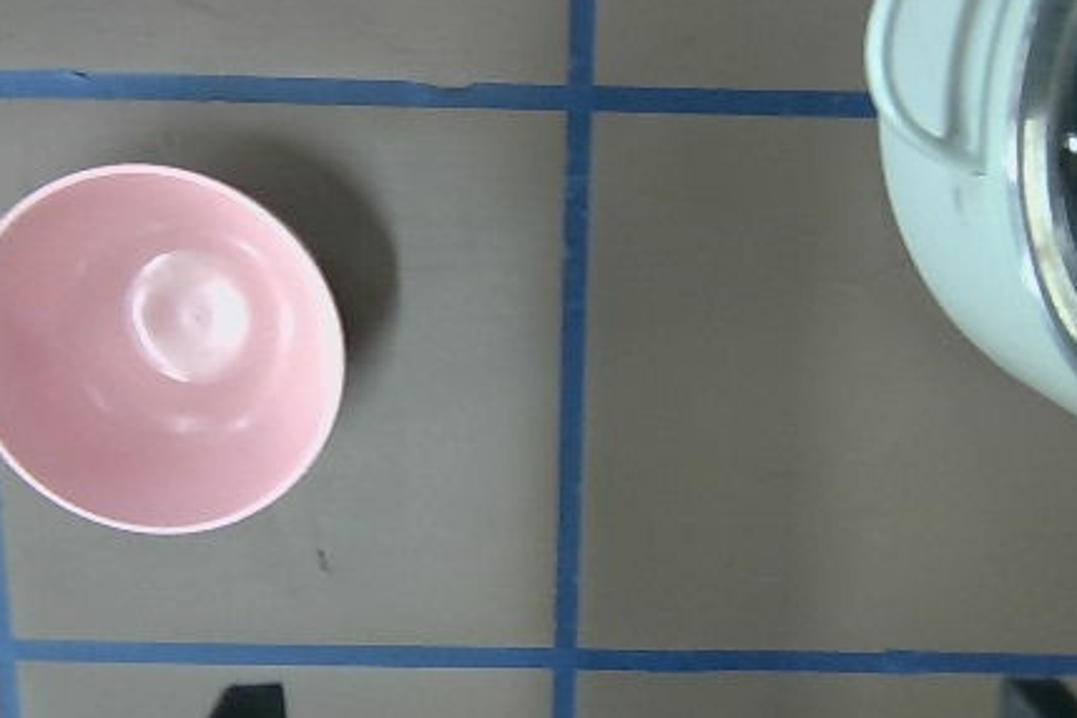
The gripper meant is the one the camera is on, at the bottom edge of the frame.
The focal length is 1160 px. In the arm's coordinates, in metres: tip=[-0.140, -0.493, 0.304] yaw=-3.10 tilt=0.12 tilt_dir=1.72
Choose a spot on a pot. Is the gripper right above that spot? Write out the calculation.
Pot: pixel (1035, 209)
Spot straight below the gripper: (565, 265)
Error right in the picture ~ 0.130 m
Error up in the picture ~ 0.041 m
Picture right, in the arm's axes = (cos(yaw), sin(yaw)) = (cos(-3.10), sin(-3.10)) = (-0.999, -0.042)
Picture up, in the arm's axes = (-sin(yaw), cos(yaw)) = (0.042, -0.999)
Move = error right * picture right + error up * picture up = 0.130 * (-0.999, -0.042) + 0.041 * (0.042, -0.999) = (-0.128, -0.046) m
Target = tip + move = (-0.140, -0.493) + (-0.128, -0.046) = (-0.268, -0.539) m
Distance to move = sqrt((-0.128)**2 + (-0.046)**2) = 0.136 m
Lined up (within 0.02 m)? 0.136 >= 0.02, so no
